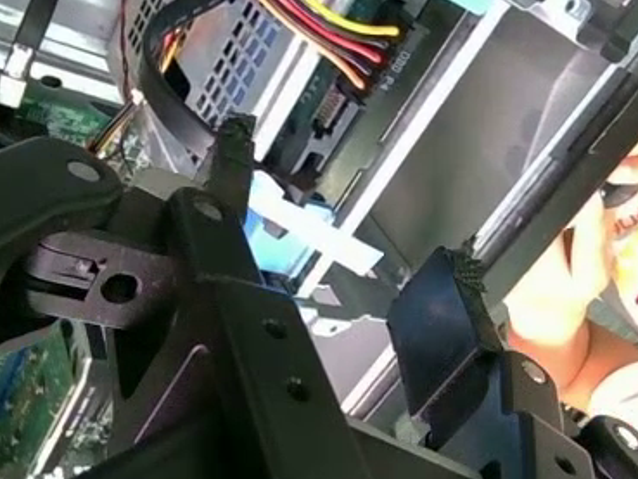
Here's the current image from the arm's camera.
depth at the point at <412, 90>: 191mm
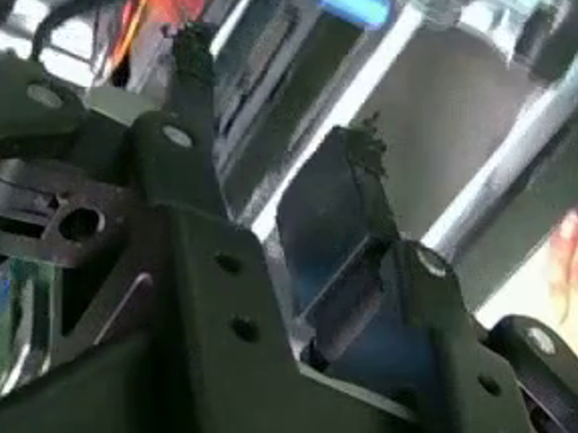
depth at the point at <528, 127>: 211mm
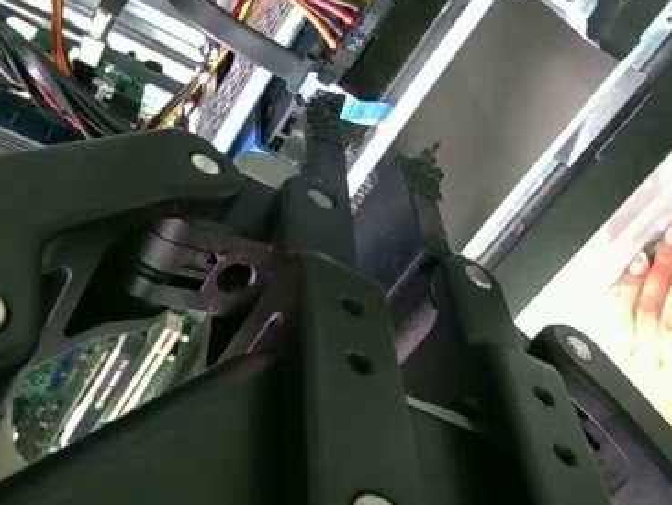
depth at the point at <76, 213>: 85mm
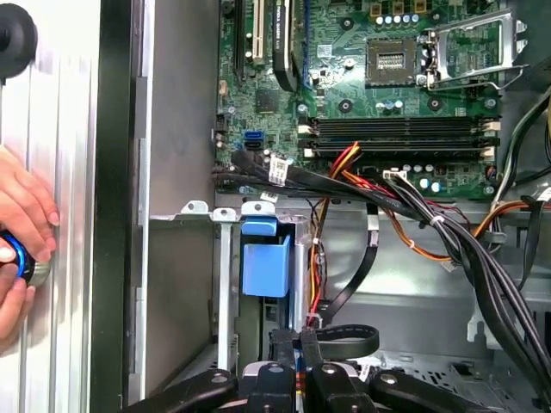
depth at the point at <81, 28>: 376mm
